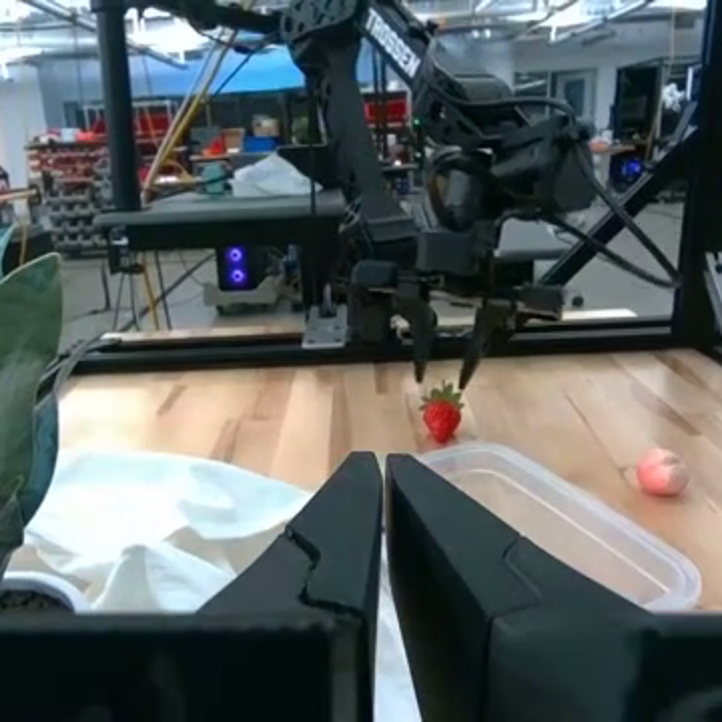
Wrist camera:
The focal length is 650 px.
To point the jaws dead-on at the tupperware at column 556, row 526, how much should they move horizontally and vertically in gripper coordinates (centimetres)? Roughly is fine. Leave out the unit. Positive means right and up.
[13, -16]
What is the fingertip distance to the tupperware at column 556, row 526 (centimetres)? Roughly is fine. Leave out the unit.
31
